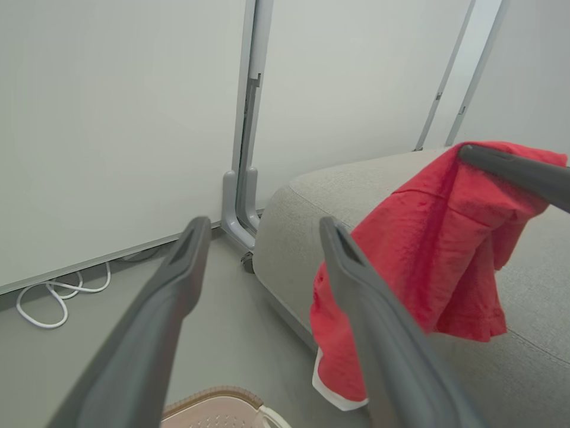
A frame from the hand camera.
Operator: Compute the depth of pixel <89, 322> in camera coordinates.
Robot: Roughly 60.7 cm from the viewpoint.
Operator: Compute the depth of pixel <402, 50> in camera coordinates.
Robot: Roughly 104.5 cm from the viewpoint.
Operator: Compute the depth of the seat at pixel <559, 345> in camera coordinates.
Robot: Roughly 30.5 cm from the viewpoint.
Operator: Compute the depth of pixel <374, 232> in camera coordinates.
Robot: Roughly 21.2 cm from the viewpoint.
Operator: Compute the depth of pixel <393, 59> in camera coordinates.
Robot: Roughly 103.8 cm from the viewpoint.
